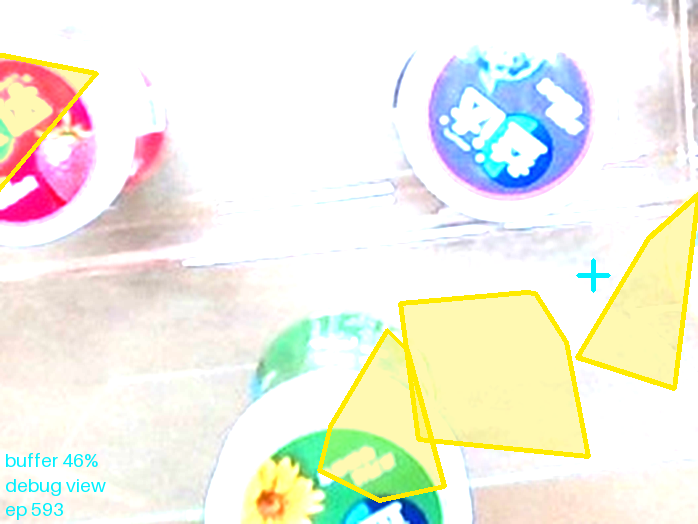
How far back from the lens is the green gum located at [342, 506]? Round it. 0.21 m
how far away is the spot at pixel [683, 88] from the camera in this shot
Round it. 0.42 m
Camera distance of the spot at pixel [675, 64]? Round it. 0.42 m
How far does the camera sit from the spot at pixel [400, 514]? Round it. 0.21 m
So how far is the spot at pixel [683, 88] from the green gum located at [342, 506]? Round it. 0.28 m
